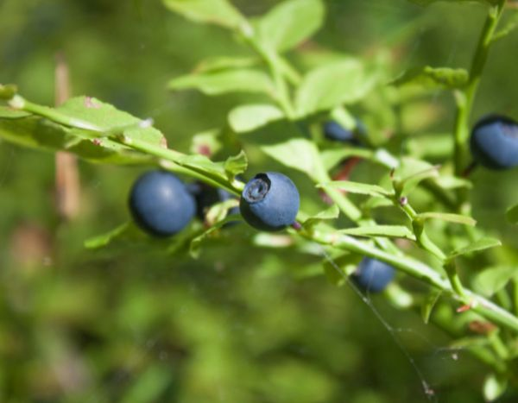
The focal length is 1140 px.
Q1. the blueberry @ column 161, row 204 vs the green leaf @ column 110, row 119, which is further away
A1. The blueberry.

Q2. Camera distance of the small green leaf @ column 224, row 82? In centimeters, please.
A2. Roughly 16.5 centimeters.

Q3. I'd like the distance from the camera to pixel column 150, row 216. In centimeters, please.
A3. Roughly 14.4 centimeters.

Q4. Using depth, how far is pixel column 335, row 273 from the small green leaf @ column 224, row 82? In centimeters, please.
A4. Roughly 3.9 centimeters.

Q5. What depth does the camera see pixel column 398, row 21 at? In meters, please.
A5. Roughly 0.203 meters.

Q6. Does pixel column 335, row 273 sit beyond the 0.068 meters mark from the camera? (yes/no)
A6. Yes.

